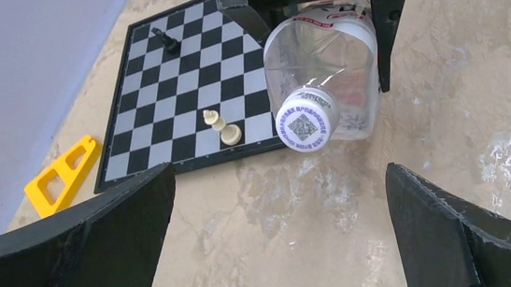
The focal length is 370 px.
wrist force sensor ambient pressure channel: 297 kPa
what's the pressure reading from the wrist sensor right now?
the wrist sensor is reading 297 kPa.
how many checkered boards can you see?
just one
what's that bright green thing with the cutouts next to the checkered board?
it's yellow, not green
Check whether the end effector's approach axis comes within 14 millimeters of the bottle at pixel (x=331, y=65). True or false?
false
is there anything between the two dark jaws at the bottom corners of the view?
no, those jaws are open and aren't holding anything.
